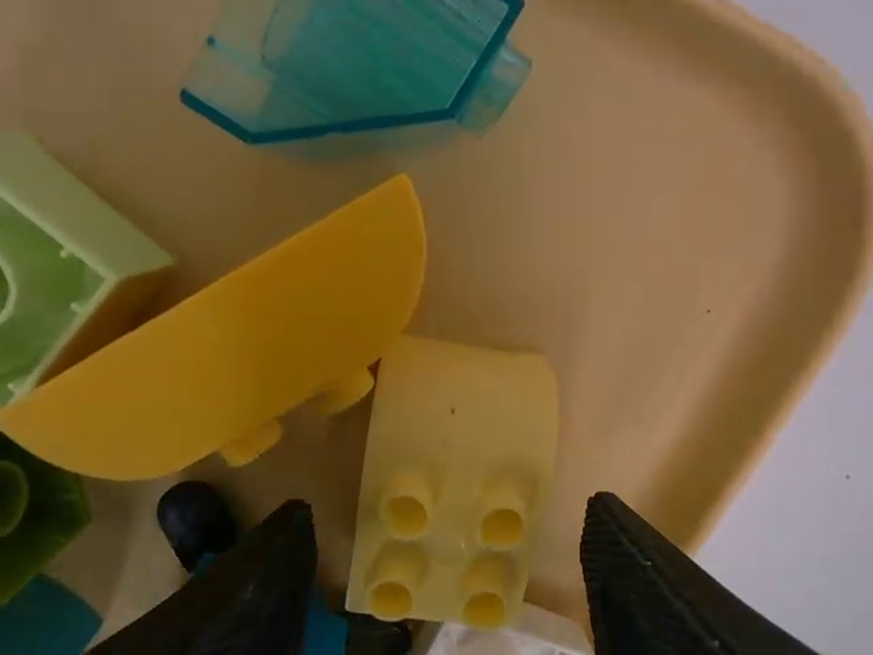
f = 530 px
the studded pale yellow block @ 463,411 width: 3.3 cm.
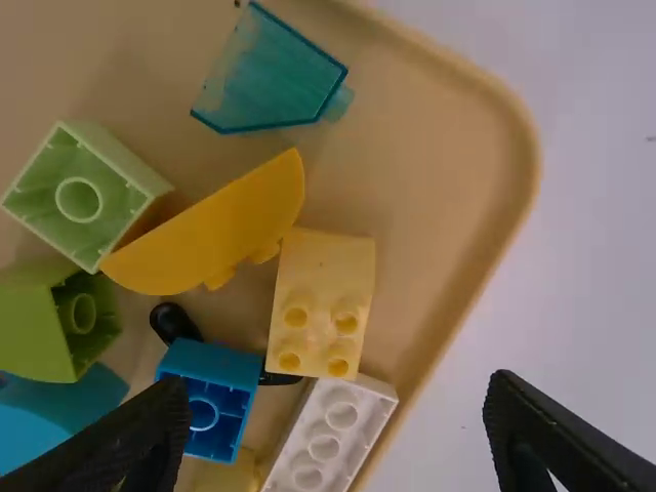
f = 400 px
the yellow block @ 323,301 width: 3.2 cm.
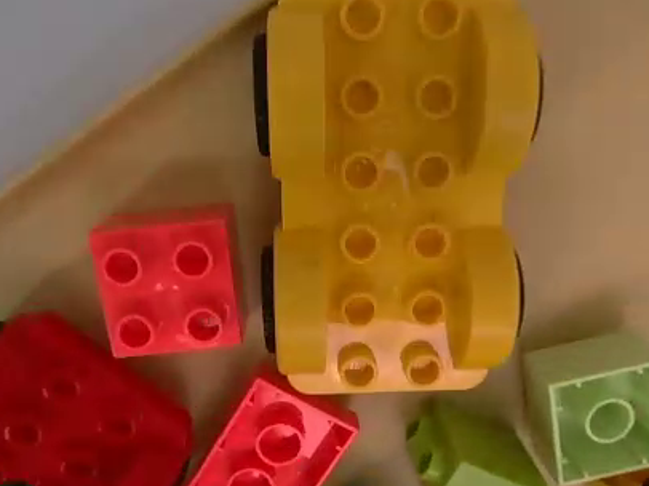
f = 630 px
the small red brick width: 3.4 cm.
